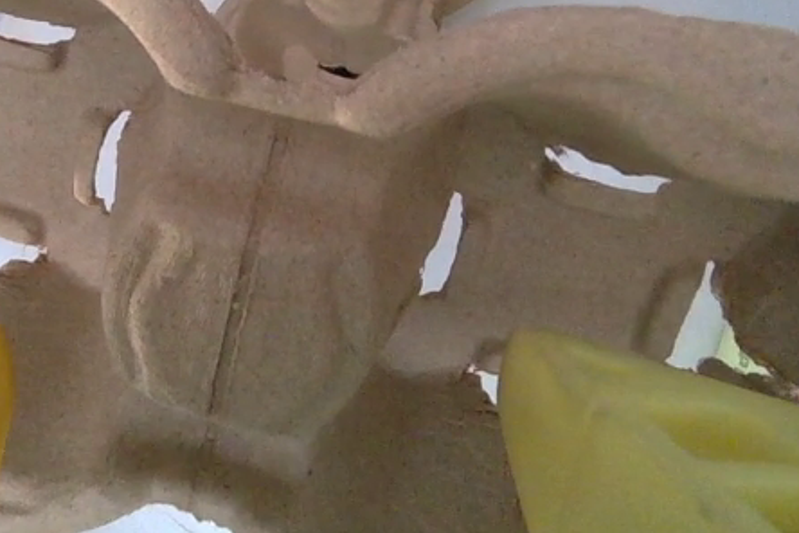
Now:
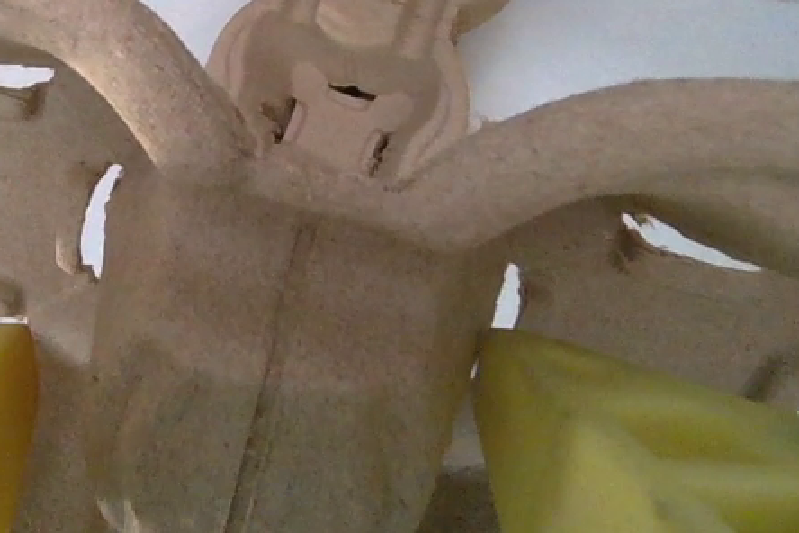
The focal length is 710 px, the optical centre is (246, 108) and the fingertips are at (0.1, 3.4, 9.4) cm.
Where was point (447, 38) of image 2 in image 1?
[429, 18]
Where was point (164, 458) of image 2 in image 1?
[168, 314]
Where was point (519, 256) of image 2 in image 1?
[461, 185]
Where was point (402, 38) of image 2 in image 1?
[387, 19]
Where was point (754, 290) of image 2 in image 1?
[650, 209]
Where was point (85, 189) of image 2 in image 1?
[99, 132]
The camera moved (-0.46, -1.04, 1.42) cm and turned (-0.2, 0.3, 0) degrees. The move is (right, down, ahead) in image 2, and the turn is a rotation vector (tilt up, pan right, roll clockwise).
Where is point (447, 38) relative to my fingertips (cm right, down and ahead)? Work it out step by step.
Match in image 1: (429, 18)
Lens distortion: small
Without the rotation = (429, 18) rotated by (0.2, -0.3, 0) degrees = (425, 16)
Disparity in x = 425 − 447 = -22 px
Pixels from centre = 425 − 246 = 179 px
Depth = (focal length × move right − pixels from centre × move ahead) ÷ disparity = (710 × (-0.46) − 179 × 1.42) ÷ (-22) = (-326.6 − 254.18) ÷ (-22) = -580.78 ÷ (-22) = 26.4 cm
Right of the camera = (x − centre x) × depth ÷ focal length = (447 − 246) × 26.4 ÷ 710 = 7.5 cm
Down from the camera = (y − centre y) × depth ÷ focal length = (38 − 108) × 26.4 ÷ 710 = -2.6 cm
From the fingertips = (right, down, depth) − fingertips = (7.5, -2.6, 26.4) − (0.1, 3.4, 9.4) = (7.4, -6.0, 17.0) cm
Between the fingers? no
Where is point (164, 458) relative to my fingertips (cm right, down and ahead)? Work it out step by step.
Match in image 1: (168, 314)
Lens distortion: small
Without the rotation = (168, 314) rotated by (0.2, -0.3, 0) degrees = (164, 311)
Disparity in y = 311 − 458 = -147 px
Pixels from centre = 311 − 108 = 203 px
Depth = (focal length × move down − pixels from centre × move ahead) ÷ disparity = (710 × (-1.04) − 203 × 1.42) ÷ (-147) = (-738.4 − 288.26) ÷ (-147) = -1026.66 ÷ (-147) = 7.0 cm
Right of the camera = (x − centre x) × depth ÷ focal length = (164 − 246) × 7.0 ÷ 710 = -0.8 cm
Down from the camera = (y − centre y) × depth ÷ focal length = (458 − 108) × 7.0 ÷ 710 = 3.5 cm
From the fingertips = (right, down, depth) − fingertips = (-0.8, 3.5, 7.0) − (0.1, 3.4, 9.4) = (-0.9, 0.1, -2.4) cm
Between the fingers? yes
